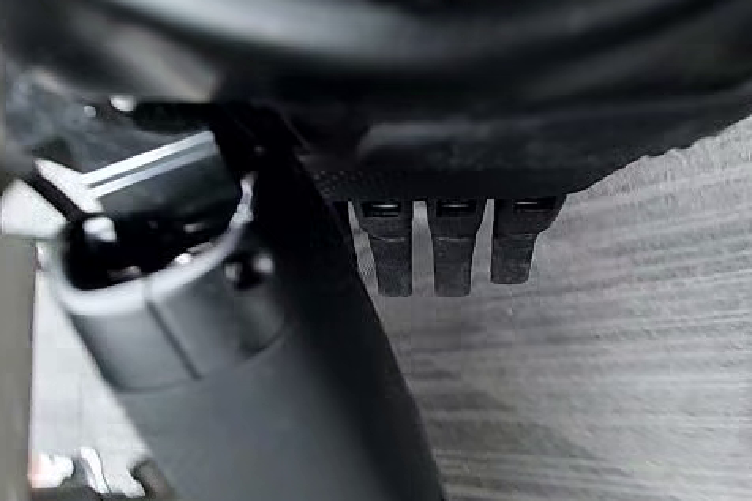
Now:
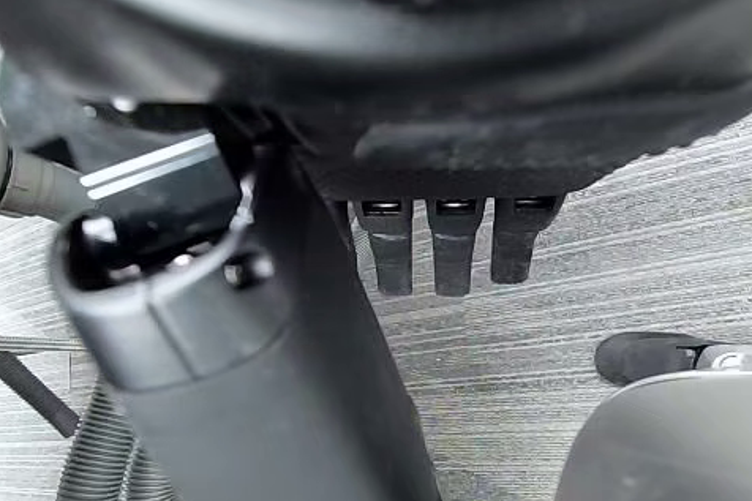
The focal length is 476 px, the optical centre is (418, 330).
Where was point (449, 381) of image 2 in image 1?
[527, 334]
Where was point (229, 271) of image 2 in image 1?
on the gripper
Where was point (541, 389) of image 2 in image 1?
[622, 343]
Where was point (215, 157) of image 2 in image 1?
on the gripper
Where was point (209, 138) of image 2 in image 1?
on the gripper
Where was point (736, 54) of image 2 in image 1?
on the gripper
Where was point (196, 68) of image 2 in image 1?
on the gripper
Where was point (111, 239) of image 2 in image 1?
on the gripper
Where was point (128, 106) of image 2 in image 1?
on the gripper
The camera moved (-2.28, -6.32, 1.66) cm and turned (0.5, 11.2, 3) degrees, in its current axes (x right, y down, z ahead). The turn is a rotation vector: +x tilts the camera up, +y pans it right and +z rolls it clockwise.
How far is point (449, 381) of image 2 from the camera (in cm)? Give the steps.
Match in image 1: (527, 334)
Lens distortion: small
Without the rotation = (527, 334) rotated by (-0.5, -11.2, -3) degrees = (432, 335)
Shift in y = 335 - 381 = -46 px
Pixels from centre = 335 - 330 = 5 px
Depth = (focal length * move down - pixels from centre * move ahead) / shift = (476 * (-6.32) - 5 * 1.66) / (-46) = (-3008.32 - 8.3) / (-46) = -3016.62 / (-46) = 65.6 cm
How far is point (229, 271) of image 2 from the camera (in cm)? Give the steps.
Match in image 1: it moves with the camera, so can't triangulate
Estimated depth ≈ 4.6 cm
